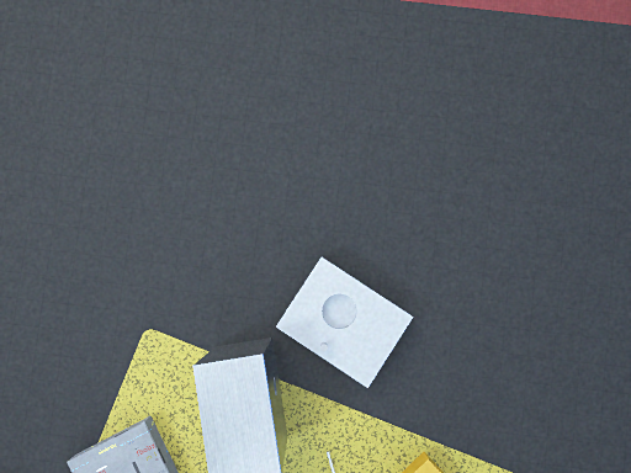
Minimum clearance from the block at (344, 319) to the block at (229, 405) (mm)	14 millimeters
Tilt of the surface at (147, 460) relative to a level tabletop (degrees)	0°
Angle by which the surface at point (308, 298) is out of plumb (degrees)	90°
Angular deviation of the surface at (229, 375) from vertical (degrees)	90°
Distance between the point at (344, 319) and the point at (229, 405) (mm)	120 millimeters
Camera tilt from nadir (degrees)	3°
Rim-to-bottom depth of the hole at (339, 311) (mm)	7 millimeters
